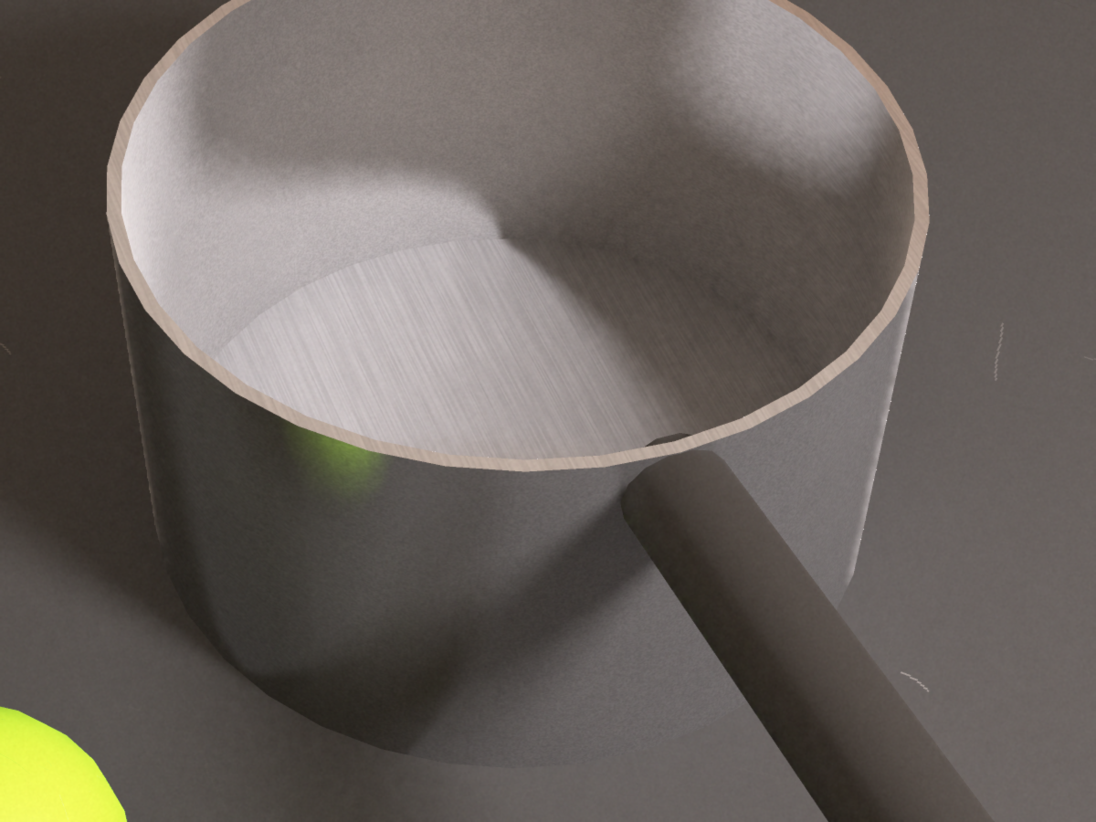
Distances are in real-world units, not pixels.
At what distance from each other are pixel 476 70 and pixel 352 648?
0.16 meters

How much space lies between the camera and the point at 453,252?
0.67 meters

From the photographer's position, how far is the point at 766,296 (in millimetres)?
645

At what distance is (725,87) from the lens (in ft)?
2.02

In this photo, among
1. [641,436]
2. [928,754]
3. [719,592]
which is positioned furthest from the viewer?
[641,436]

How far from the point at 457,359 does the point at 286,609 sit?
4.50 inches

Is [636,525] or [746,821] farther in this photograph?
[746,821]

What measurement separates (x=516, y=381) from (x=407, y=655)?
11.6 centimetres

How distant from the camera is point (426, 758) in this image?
0.56 metres

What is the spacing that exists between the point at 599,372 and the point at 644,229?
0.141 feet

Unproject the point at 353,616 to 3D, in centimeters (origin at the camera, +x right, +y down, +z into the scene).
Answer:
(-3.9, 4.1, 53.3)

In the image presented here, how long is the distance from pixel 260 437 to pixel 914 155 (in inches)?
6.01

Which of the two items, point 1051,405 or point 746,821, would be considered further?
point 1051,405

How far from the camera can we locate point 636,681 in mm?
546

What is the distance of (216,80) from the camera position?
1.938 feet

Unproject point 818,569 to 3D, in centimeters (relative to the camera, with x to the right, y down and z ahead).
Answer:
(5.7, 3.4, 56.2)

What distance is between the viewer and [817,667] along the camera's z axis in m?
0.45

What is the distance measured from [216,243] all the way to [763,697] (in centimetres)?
22.0

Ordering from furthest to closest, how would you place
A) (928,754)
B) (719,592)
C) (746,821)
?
(746,821) → (719,592) → (928,754)

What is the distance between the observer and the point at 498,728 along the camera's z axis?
551mm

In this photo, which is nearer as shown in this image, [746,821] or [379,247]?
[746,821]

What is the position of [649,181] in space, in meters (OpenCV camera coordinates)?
(0.025, -0.056, 0.648)

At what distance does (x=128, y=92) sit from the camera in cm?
71.3
